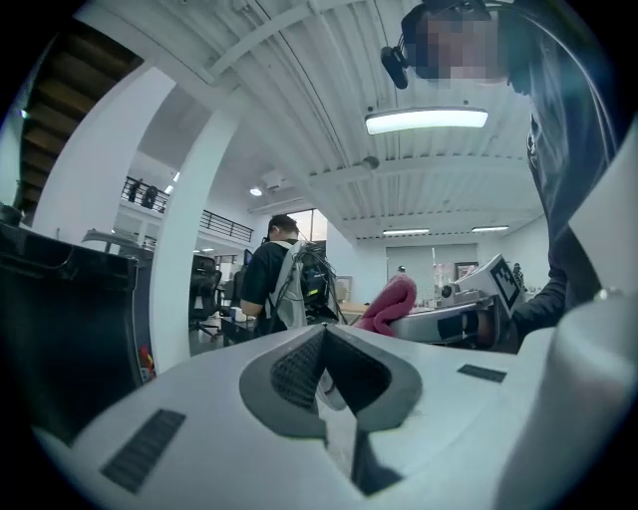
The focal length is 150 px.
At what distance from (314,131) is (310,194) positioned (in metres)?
1.113

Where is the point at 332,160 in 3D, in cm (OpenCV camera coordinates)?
(15.1, -137.1, 206.9)

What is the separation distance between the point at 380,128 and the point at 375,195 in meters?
1.772

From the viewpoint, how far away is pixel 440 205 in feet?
9.529

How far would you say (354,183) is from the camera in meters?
2.589

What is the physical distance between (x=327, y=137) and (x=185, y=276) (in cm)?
207.0

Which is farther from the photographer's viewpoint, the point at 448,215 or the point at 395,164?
the point at 448,215

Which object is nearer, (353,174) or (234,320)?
(234,320)

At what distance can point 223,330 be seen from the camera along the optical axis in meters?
1.093

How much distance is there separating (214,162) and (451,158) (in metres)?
2.824

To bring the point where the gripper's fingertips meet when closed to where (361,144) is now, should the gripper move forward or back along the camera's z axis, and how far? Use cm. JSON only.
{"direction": "forward", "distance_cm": 161.6}

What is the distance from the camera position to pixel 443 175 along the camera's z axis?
1991 mm

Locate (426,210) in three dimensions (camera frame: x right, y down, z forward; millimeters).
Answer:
(2559, -1011, 3227)

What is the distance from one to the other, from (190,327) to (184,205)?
198.7 cm

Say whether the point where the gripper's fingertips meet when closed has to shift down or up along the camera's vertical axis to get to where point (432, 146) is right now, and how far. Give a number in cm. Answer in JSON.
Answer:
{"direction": "up", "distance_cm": 147.3}

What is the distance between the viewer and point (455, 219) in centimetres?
310.5

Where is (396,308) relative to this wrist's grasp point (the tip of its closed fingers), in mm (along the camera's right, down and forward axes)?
(63, 2, 22)

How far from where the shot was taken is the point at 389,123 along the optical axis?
105.2 cm

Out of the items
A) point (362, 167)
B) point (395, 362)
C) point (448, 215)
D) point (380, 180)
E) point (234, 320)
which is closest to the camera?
point (395, 362)

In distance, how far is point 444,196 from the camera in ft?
8.351

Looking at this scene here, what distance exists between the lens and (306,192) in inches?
99.45

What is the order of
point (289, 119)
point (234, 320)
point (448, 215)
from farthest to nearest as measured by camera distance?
point (448, 215) > point (289, 119) > point (234, 320)

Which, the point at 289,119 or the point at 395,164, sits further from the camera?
the point at 395,164

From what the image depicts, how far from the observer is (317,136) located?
5.427 feet

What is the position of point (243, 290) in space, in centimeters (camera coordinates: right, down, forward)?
(-36.1, 17.9, 63.5)

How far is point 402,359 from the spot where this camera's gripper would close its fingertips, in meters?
0.056

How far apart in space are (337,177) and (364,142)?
0.681 m
